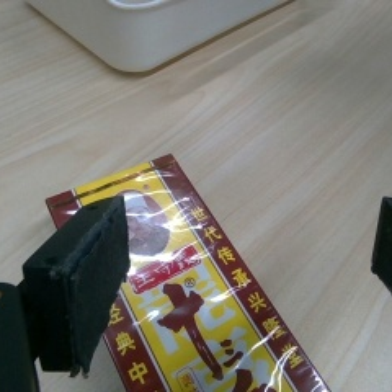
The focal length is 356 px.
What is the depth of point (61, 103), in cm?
20.9
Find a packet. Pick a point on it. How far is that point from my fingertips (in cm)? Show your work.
Where the fingertips would meet: at (250, 219), depth ≈ 11.4 cm
Packet: at (201, 286), depth ≈ 13.4 cm
Ahead = object depth - fingertip depth = 13.4 - 11.4 = 2.0 cm
Right of the fingertips ≈ -1.7 cm
Down from the fingertips ≈ 2.7 cm
Distance = √(ahead² + right² + down²) = √(2.0² + (-1.7)² + 2.7²) = 3.8 cm
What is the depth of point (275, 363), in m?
0.123
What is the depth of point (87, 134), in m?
0.199
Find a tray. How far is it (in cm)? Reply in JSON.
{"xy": [144, 33], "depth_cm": 20.5}
